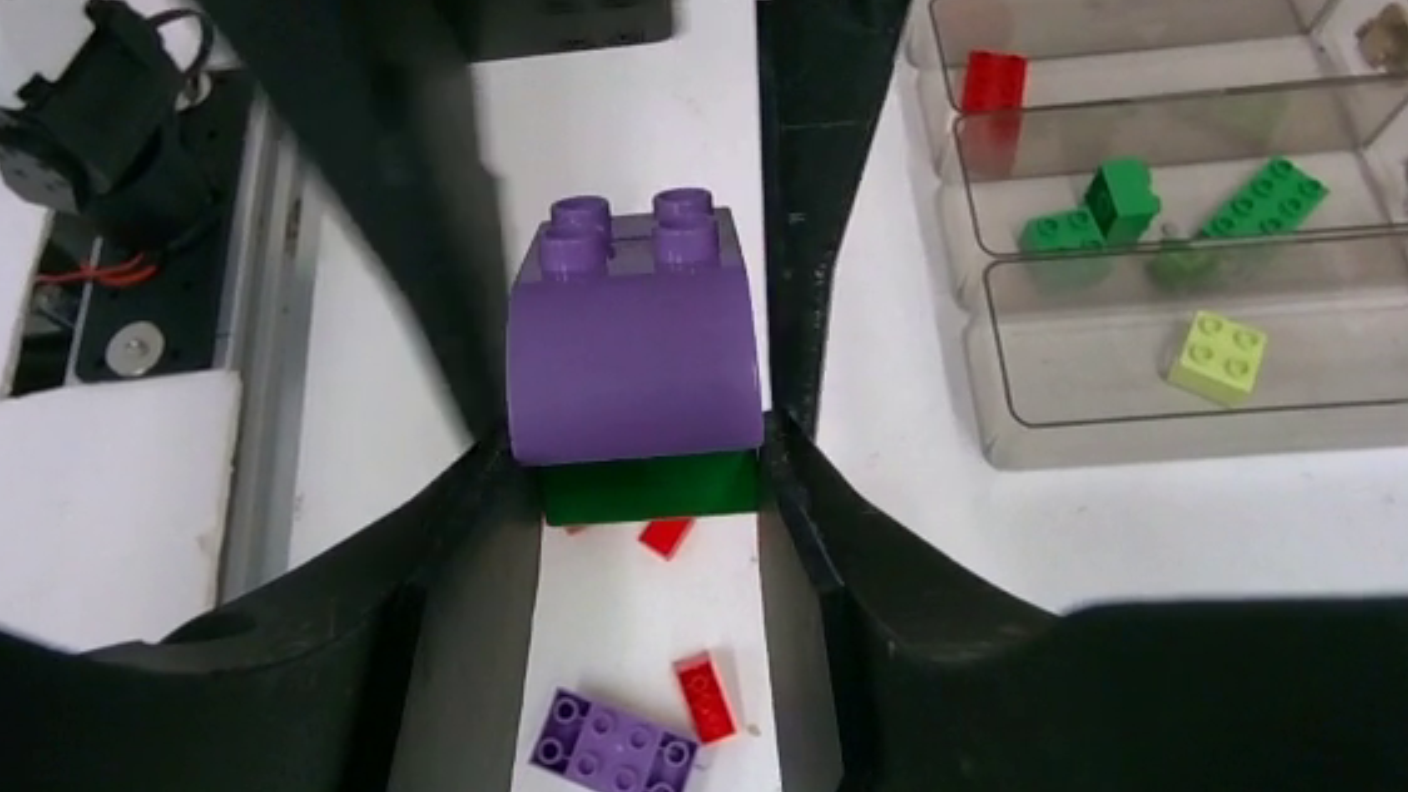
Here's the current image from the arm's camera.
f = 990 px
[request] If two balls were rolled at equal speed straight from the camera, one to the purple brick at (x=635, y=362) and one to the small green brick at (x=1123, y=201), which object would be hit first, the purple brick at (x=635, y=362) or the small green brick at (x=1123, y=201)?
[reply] the purple brick
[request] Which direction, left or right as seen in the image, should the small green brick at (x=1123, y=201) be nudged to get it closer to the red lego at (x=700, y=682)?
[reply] left
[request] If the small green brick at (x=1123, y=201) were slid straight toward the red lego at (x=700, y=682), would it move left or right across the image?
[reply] left
